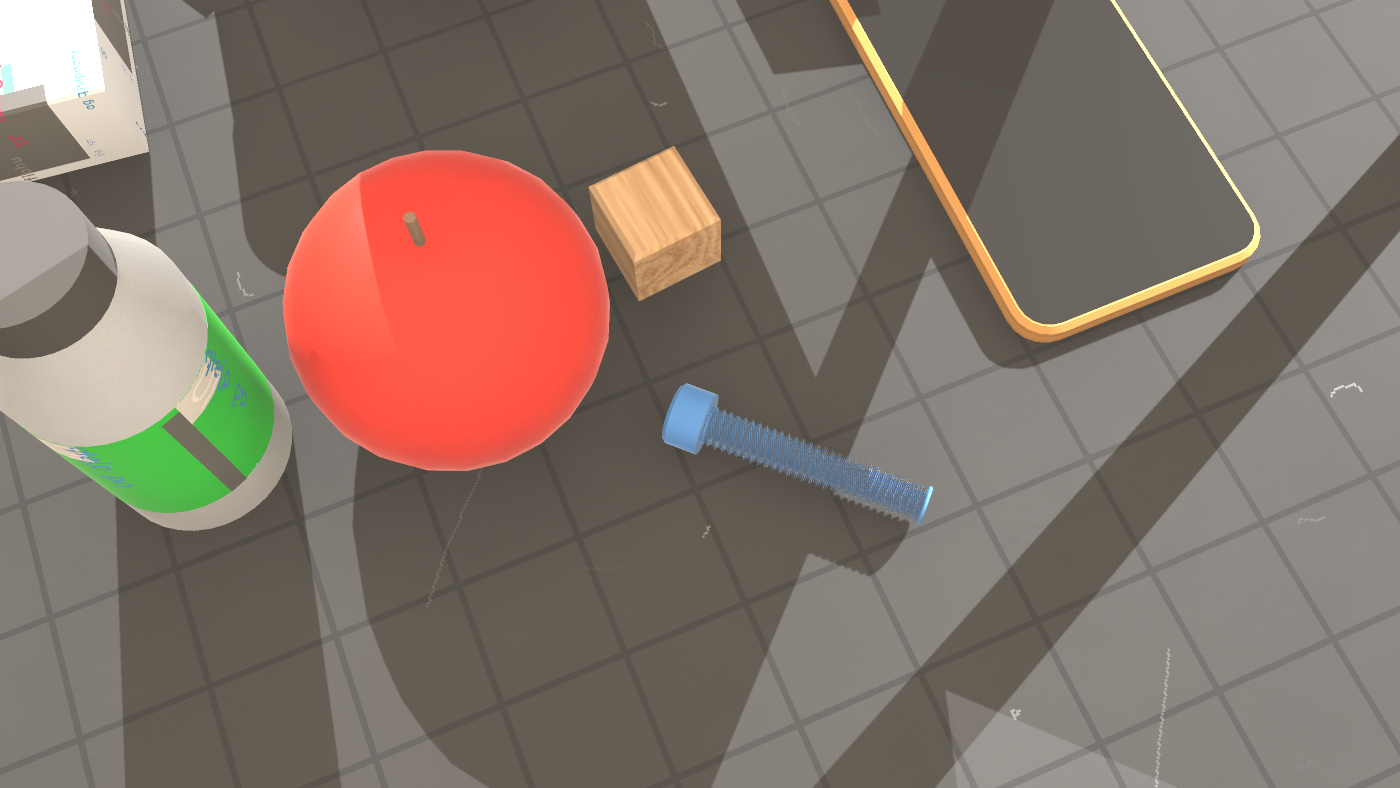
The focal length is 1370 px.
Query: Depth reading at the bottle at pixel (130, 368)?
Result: approximately 0.264 m
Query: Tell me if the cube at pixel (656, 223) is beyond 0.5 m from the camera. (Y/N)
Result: N
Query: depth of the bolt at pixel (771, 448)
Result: approximately 0.327 m
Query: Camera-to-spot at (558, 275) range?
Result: approximately 0.292 m
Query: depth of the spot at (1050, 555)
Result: approximately 0.327 m
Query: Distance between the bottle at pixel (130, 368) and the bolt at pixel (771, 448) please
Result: approximately 0.143 m
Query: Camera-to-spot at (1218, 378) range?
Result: approximately 0.343 m
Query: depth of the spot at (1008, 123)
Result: approximately 0.362 m
